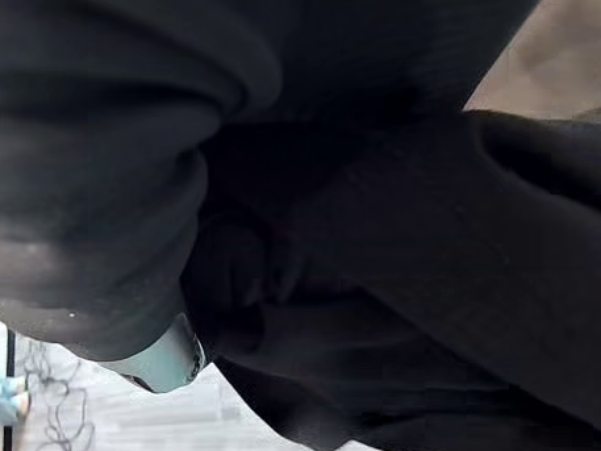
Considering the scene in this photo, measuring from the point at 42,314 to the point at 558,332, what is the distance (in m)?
0.110

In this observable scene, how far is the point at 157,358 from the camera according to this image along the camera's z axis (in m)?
0.083

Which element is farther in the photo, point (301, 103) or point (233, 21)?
point (301, 103)

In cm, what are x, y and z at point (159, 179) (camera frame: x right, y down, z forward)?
(-2.1, -0.7, 5.8)

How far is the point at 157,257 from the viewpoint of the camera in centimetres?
6.3

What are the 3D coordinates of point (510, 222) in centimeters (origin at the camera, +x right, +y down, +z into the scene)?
(4.2, 0.0, 8.6)

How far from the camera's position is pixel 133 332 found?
71 mm

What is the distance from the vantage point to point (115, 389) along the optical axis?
123.5 cm

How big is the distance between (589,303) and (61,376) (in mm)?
1919

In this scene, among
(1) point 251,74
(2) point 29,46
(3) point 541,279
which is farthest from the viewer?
(3) point 541,279

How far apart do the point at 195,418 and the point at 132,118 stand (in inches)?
42.72

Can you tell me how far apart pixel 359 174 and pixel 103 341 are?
58 millimetres

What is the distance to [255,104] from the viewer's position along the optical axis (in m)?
0.071

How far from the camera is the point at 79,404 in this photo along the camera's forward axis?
1.384 metres

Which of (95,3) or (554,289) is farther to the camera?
(554,289)

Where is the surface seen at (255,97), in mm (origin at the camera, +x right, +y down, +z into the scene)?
(-8, -21, 69)

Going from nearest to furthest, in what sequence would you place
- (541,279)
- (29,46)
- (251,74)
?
(29,46) < (251,74) < (541,279)

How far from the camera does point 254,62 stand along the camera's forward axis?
0.062 meters

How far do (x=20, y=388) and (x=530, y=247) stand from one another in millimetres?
2441

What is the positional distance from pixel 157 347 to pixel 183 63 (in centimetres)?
5.8

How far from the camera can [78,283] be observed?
0.055 meters

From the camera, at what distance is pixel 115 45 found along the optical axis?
4.6cm
